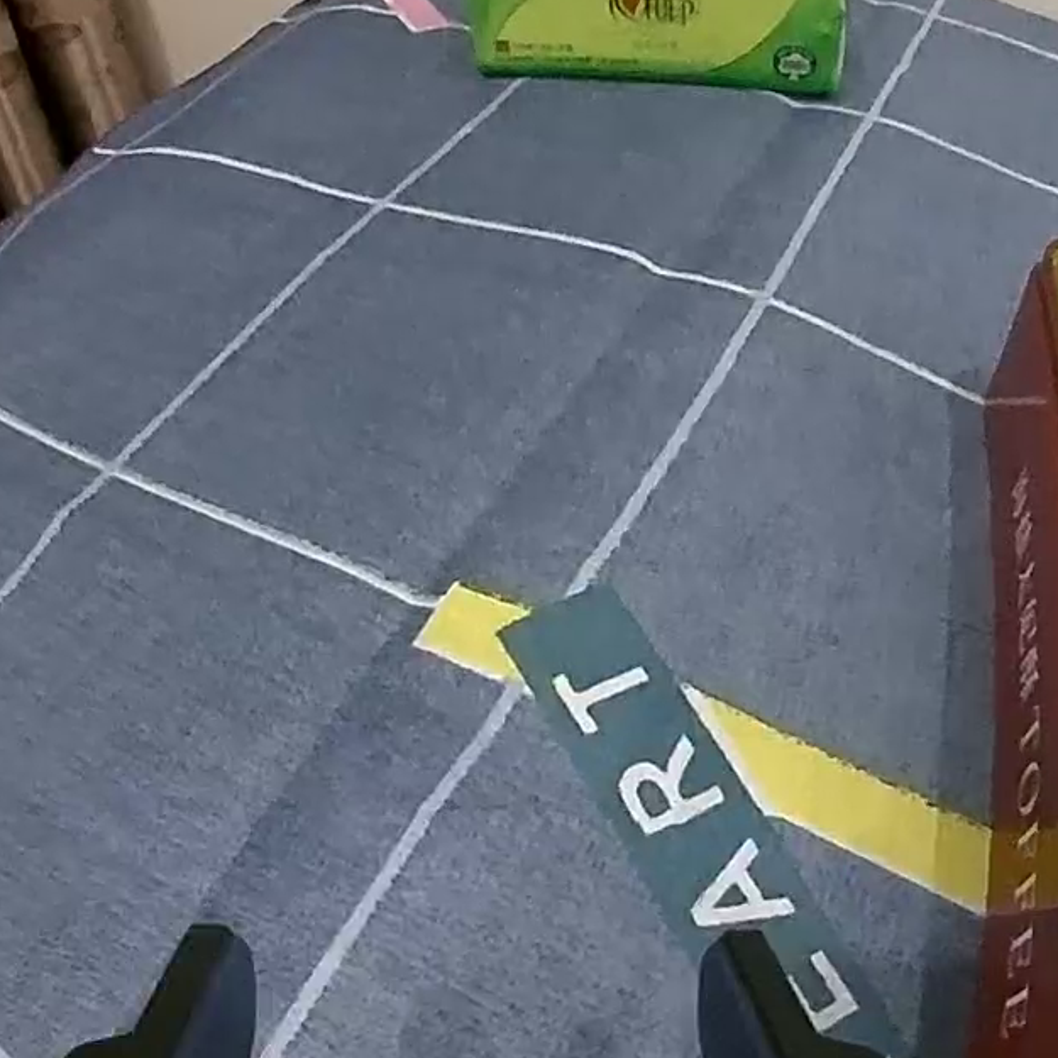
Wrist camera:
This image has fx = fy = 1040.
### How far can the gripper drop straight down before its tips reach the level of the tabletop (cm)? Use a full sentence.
The tool tip's height over the tabletop is 5.2 cm.

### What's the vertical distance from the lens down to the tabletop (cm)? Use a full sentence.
The camera is 18.1 cm above the tabletop.

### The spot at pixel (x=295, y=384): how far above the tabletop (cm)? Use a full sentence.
Relative to the tabletop, the height of the spot at pixel (x=295, y=384) is 0.0 cm.

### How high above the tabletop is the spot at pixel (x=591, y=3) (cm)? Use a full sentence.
The spot at pixel (x=591, y=3) is 3.2 cm above the tabletop.

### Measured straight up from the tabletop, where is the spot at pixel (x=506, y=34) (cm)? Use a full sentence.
Measured up from the tabletop, the spot at pixel (x=506, y=34) is at 1.8 cm.

